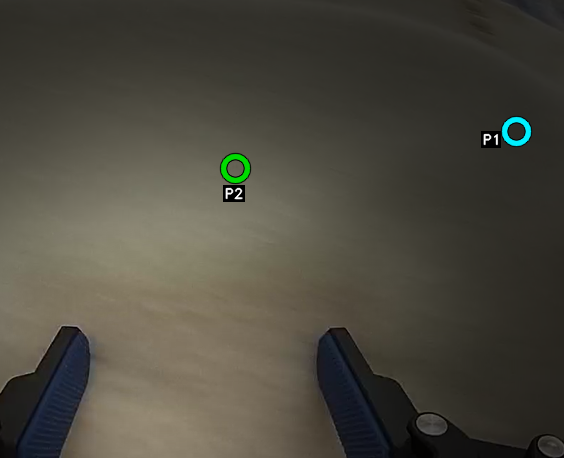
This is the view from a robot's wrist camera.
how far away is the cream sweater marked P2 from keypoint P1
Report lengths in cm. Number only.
11.0

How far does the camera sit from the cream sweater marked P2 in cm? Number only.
12.3

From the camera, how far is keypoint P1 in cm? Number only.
14.9

